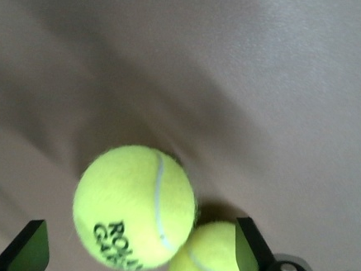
- the tennis ball at (136, 208) side-to-side offset from the fingertips: 2 millimetres left
- wrist frame vert delta from the gripper axis to the tennis ball at (136, 208): 18 millimetres up
